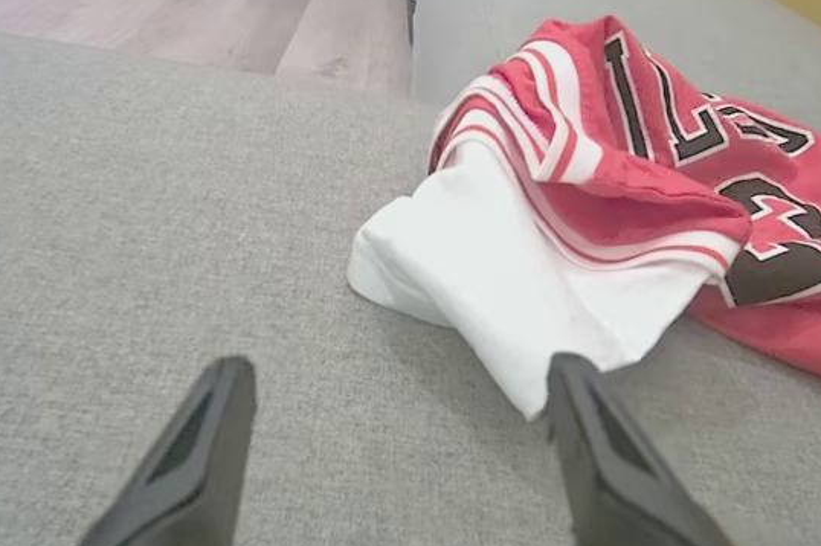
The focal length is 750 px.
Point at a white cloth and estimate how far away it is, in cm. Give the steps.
Pixel: (453, 256)
Edge pixels: (414, 194), (638, 359)
Apparent span = sqrt((638 - 414)^2 + (359 - 194)^2) = 278 px
Actual span: about 8.5 cm
Depth = focal length * actual span / apparent span = 750 * 8.5 / 278 = 22.9 cm
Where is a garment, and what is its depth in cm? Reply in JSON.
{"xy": [623, 195], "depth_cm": 23.8}
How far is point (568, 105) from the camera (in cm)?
27.8
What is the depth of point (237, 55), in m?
1.511
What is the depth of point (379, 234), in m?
0.233
